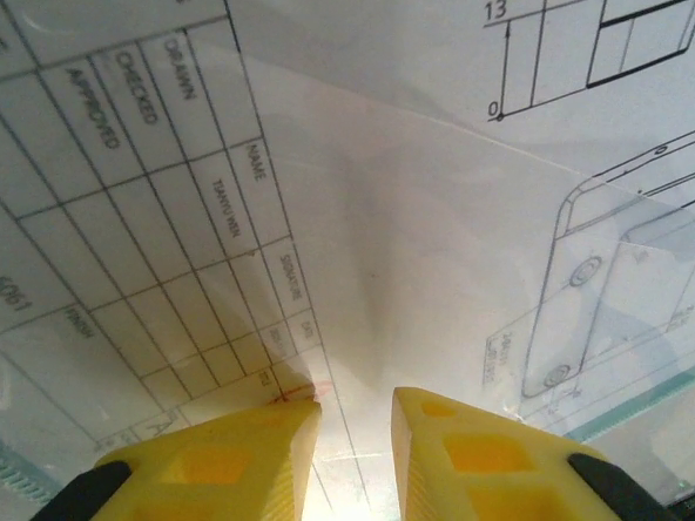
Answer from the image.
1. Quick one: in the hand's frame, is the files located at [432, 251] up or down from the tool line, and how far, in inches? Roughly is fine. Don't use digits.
One inch up.
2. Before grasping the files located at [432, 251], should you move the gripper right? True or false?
True.
